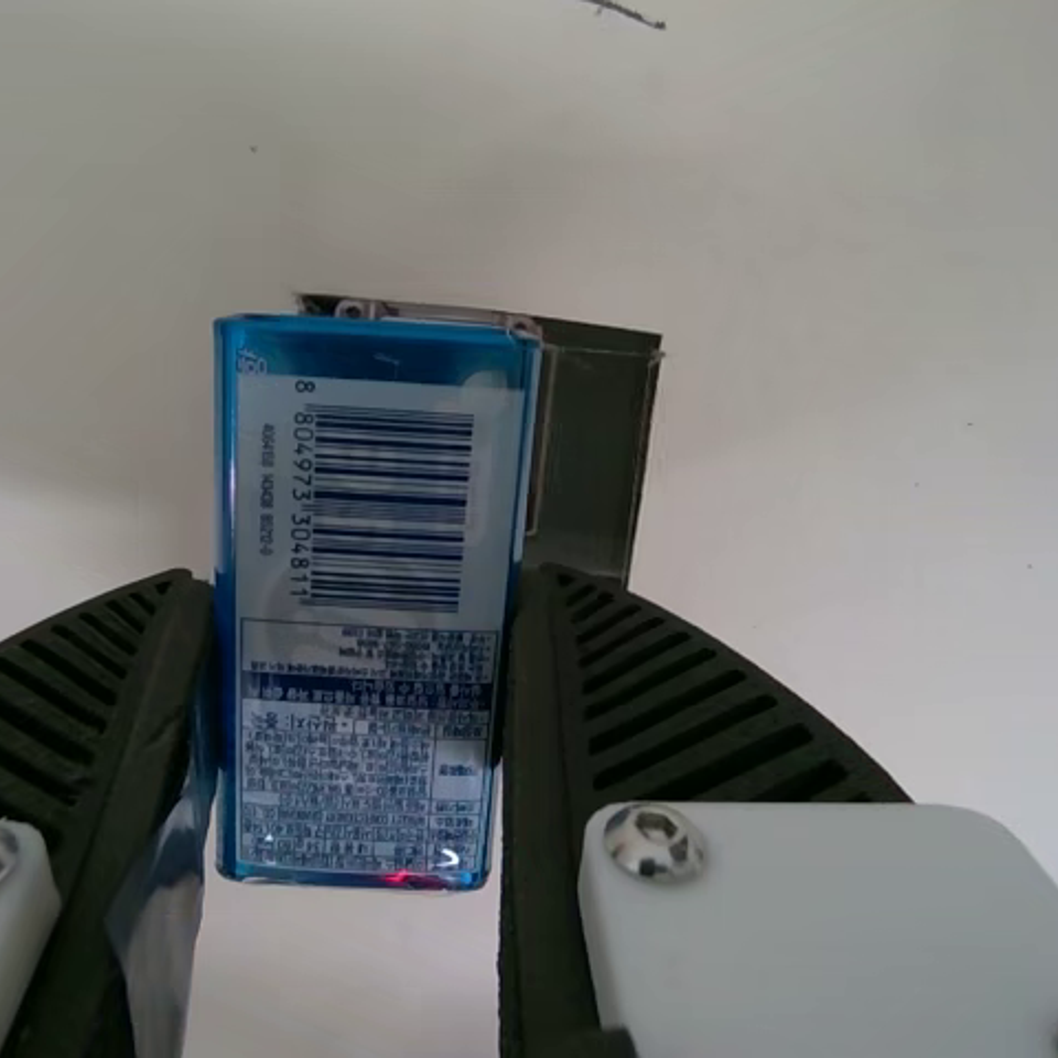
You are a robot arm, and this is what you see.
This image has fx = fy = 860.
Looking at the blue box, how wide is it in centimeters? Digits only.

3.8

Estimate the real-world distance between the scanner at (594, 452) and the blue box at (375, 609). I need it in centimeters. Digits only.

7.1

How far is the scanner from me, looking through this camera in centimeters? Digits only.

16.7

Guess how far the blue box is from the lens. I need it in centimeters. Digits only.

11.3

What length does the blue box have in centimeters? Digits only.

7.7

